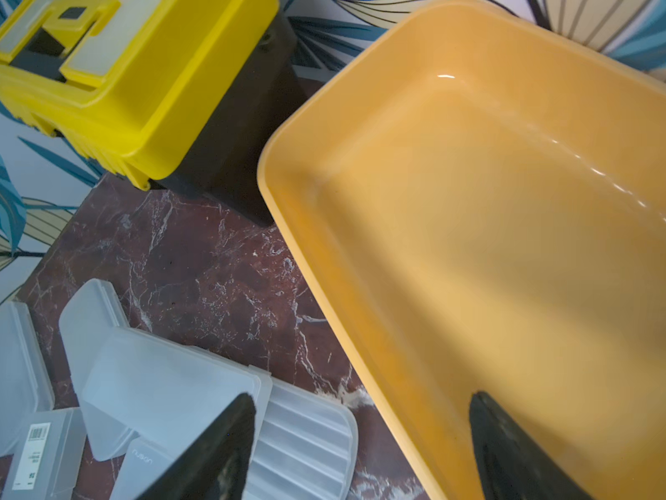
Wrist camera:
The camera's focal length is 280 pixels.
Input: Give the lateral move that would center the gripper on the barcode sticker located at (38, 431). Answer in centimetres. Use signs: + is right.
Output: -35.2
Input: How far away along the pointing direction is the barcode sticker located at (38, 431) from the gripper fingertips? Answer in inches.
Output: 4.9
